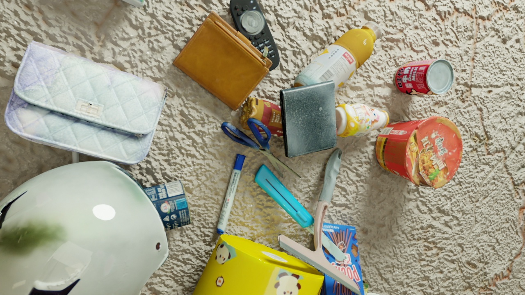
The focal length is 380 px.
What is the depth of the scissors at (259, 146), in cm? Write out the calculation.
Edge pixels: (225, 121), (299, 177)
True span parallel to the image plane ≈ 15.8 cm
Apparent span = √((299 − 225)² + (177 − 121)²) = 93 px
Distance from the camera = focal length × true span / apparent span = 380 × 15.8 / 93 = 64.6 cm
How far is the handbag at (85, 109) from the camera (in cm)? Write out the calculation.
Edge pixels: (13, 83), (155, 130)
True span parallel to the image plane ≈ 21.4 cm
Apparent span = √((155 − 13)² + (130 − 83)²) = 150 px
Distance from the camera = focal length × true span / apparent span = 380 × 21.4 / 150 = 54.2 cm
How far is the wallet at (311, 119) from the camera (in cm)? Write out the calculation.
Edge pixels: (307, 85), (307, 153)
True span parallel to the image plane ≈ 11.6 cm
Apparent span = 153 − 85 = 68 px
Distance from the camera = focal length × true span / apparent span = 380 × 11.6 / 68 = 64.8 cm
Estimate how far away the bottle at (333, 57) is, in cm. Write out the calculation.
Edge pixels: (302, 85), (373, 21)
True span parallel to the image plane ≈ 17.3 cm
Apparent span = √((373 − 302)² + (85 − 21)²) = 96 px
Distance from the camera = focal length × true span / apparent span = 380 × 17.3 / 96 = 68.5 cm
